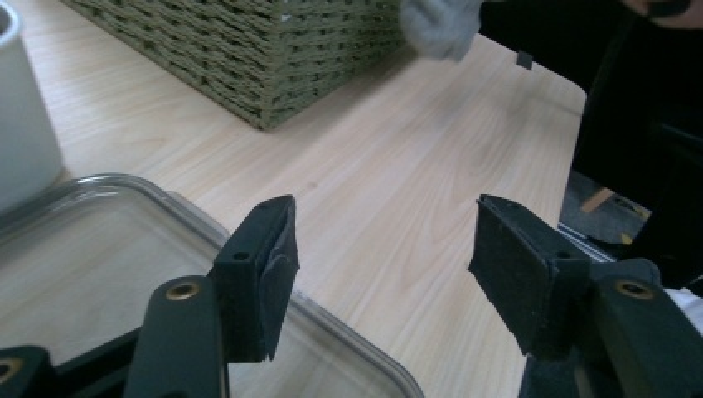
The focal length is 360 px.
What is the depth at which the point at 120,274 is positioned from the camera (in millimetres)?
157

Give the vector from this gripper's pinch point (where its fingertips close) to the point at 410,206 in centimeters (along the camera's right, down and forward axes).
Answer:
(2.8, -0.3, 12.0)

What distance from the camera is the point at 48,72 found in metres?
0.23

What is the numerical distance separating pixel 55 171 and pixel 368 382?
178mm

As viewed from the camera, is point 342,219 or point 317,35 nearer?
point 342,219

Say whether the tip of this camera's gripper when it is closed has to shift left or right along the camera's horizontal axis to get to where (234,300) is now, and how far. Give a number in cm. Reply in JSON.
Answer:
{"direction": "left", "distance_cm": 3.3}

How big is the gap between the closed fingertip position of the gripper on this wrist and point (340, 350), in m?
0.08

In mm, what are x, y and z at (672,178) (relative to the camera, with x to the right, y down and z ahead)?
(339, -22, 378)

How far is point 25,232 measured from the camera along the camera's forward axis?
0.516 feet

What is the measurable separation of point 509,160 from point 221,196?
0.755ft

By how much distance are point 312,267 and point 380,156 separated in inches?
4.16

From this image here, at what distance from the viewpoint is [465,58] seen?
41.0 centimetres

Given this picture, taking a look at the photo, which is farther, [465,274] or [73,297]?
[465,274]

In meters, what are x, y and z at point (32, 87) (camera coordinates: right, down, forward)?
(-0.130, -0.046, 0.145)

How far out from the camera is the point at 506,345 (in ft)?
0.61

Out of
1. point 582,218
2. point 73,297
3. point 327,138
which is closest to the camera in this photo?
point 73,297

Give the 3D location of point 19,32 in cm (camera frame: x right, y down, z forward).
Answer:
(-12.1, -6.1, 13.0)

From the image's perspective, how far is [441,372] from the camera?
168 millimetres

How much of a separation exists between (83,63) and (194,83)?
0.239 ft

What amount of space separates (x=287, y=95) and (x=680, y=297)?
36.9 cm

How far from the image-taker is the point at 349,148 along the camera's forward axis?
25.5 cm

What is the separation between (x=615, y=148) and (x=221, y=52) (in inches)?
53.22

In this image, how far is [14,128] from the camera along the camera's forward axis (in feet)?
0.47

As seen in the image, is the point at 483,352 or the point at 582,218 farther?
the point at 582,218

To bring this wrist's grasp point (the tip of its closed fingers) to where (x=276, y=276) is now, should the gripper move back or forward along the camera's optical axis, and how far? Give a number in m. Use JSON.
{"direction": "back", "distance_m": 0.029}

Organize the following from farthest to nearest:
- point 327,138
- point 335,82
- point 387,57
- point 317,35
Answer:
1. point 387,57
2. point 335,82
3. point 327,138
4. point 317,35

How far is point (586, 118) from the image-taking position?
15.99 inches
